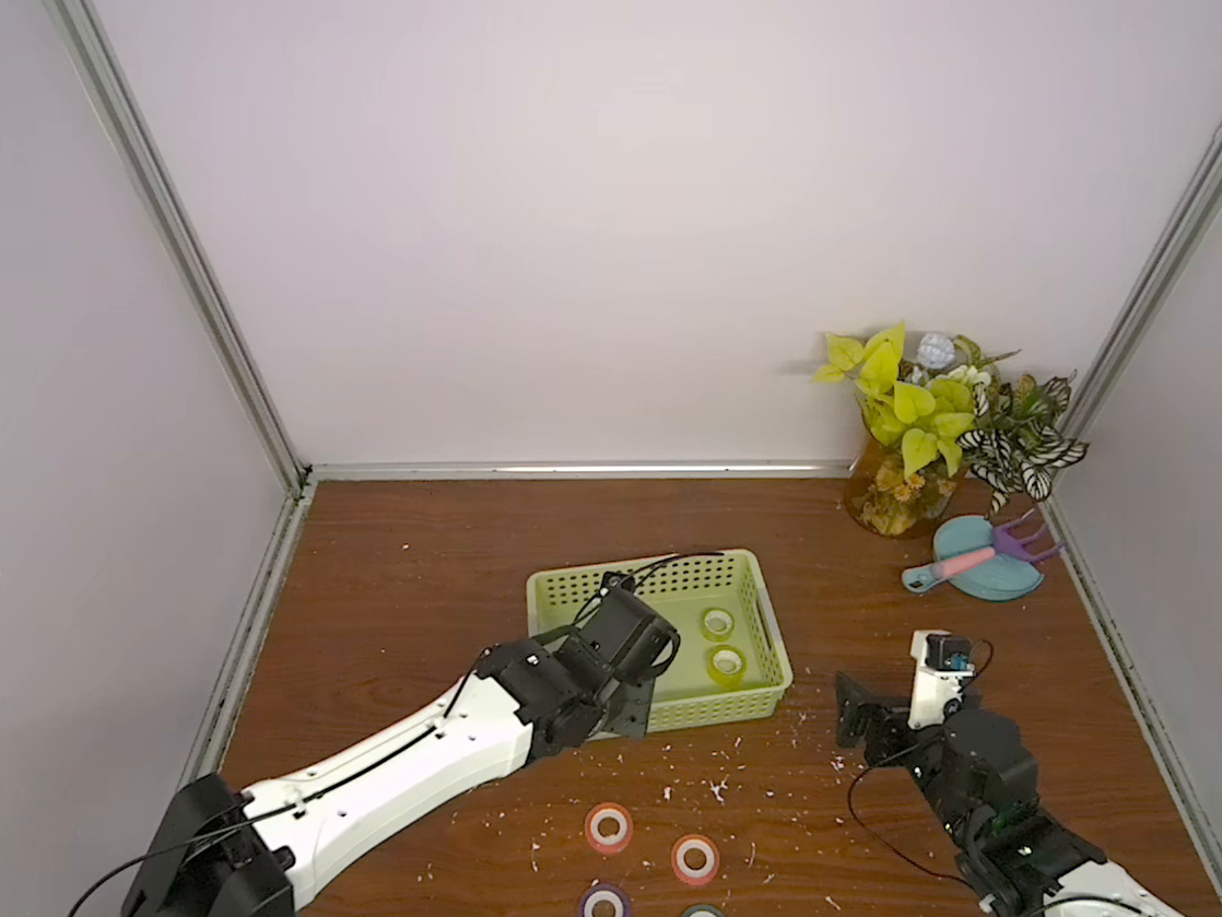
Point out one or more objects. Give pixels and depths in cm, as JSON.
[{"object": "amber vase with flowers", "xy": [895, 501], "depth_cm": 109.9}, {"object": "pink purple toy rake", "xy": [1005, 544], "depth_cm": 113.3}, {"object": "green leafy plant", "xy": [1002, 434], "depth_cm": 91.0}]
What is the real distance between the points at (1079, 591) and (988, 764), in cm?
62.4
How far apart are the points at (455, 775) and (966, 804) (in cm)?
42.2
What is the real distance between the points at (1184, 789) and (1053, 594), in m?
0.279
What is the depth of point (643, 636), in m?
0.633
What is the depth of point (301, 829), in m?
0.447
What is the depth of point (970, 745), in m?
0.635
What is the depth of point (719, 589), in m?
1.068
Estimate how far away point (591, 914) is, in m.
0.821
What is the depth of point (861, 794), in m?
0.753
